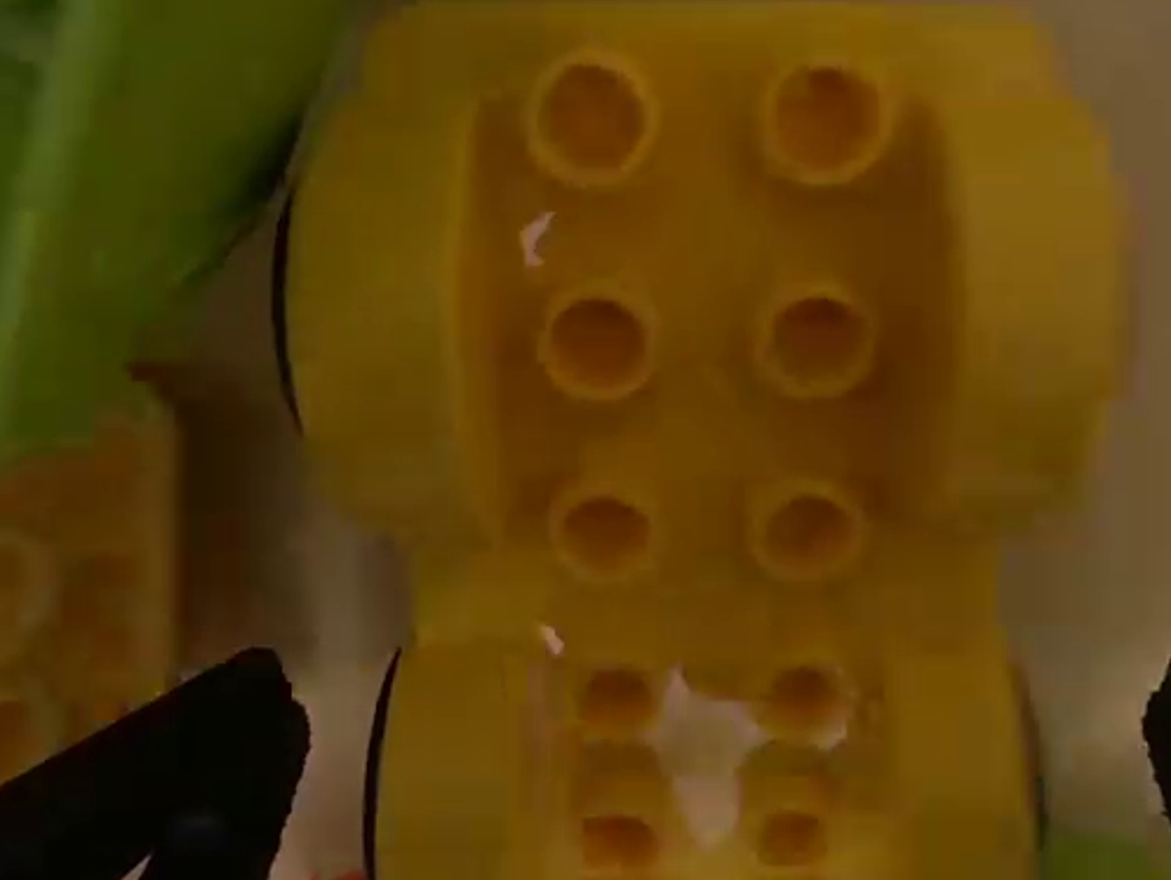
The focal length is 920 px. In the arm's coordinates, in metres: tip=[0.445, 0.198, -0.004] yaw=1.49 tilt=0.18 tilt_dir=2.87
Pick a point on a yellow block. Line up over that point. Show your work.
Yellow block: pixel (708, 314)
Going straight down, the gripper lands at: (720, 704)
Gap right in the image ~ -0.001 m
Gap up in the image ~ 0.043 m
Image right, in the arm's axes = (cos(yaw), sin(yaw)) = (cos(1.49), sin(1.49)) = (0.081, 0.997)
Image up, in the arm's axes = (-sin(yaw), cos(yaw)) = (-0.997, 0.081)
Move = gap right * image right + gap up * image up = -0.001 * (0.081, 0.997) + 0.043 * (-0.997, 0.081) = (-0.043, 0.002) m
New position = tip + move = (0.445, 0.198) + (-0.043, 0.002) = (0.402, 0.200) m
Length of the move = sqrt((-0.043)**2 + 0.002**2) = 0.043 m
Lined up before moving (within 0.02 m)? 0.043 >= 0.02, so no
